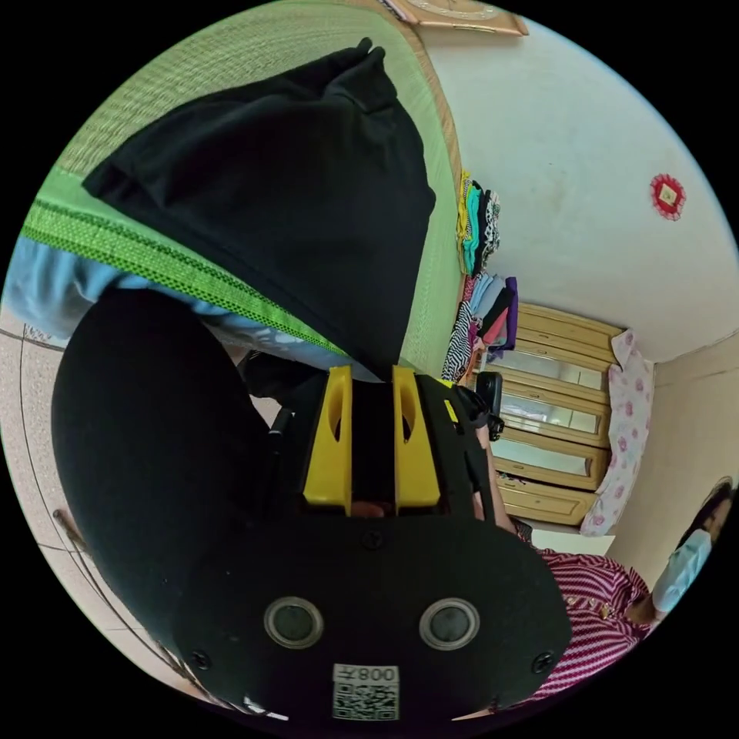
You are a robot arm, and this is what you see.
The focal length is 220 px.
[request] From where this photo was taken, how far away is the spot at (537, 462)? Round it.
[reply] approx. 5 ft
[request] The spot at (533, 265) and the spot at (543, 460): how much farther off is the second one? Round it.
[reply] approx. 1 ft
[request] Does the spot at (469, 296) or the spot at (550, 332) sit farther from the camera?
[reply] the spot at (550, 332)
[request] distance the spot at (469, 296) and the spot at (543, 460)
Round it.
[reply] approx. 6 ft
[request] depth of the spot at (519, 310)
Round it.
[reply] approx. 6 ft
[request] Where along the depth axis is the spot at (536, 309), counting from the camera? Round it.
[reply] approx. 6 ft
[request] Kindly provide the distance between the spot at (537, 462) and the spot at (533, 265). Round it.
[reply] approx. 6 ft
